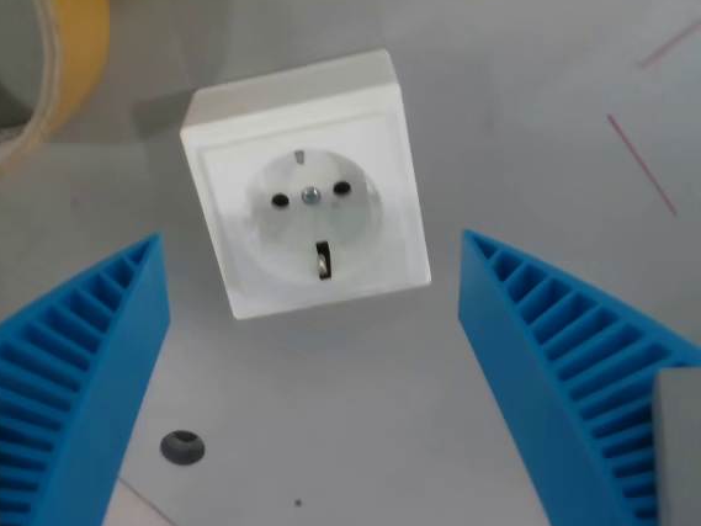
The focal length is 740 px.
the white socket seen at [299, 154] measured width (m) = 0.06
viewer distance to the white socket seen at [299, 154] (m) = 0.20
